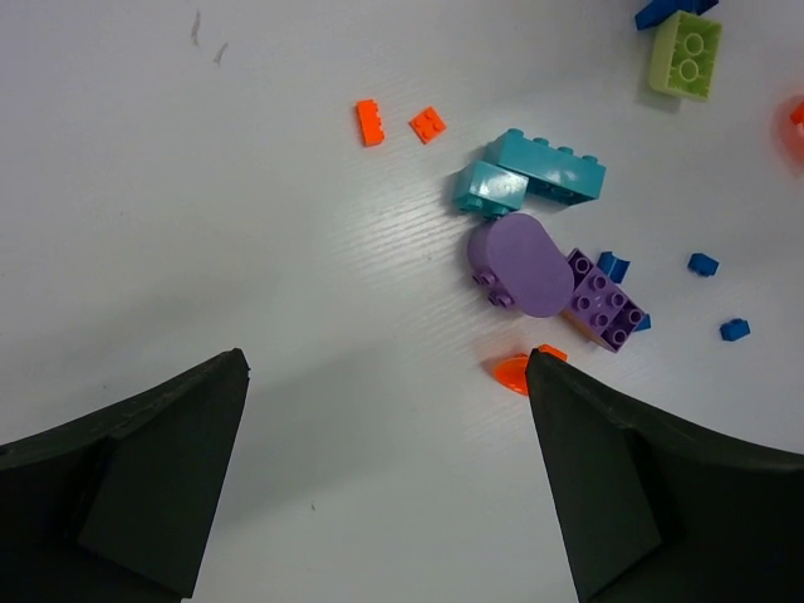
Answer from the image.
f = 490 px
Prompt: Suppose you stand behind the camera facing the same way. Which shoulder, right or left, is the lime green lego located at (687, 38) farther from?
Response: left

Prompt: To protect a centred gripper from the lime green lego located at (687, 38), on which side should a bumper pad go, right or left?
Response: right

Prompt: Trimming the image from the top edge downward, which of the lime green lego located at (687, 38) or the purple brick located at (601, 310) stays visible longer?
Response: the purple brick

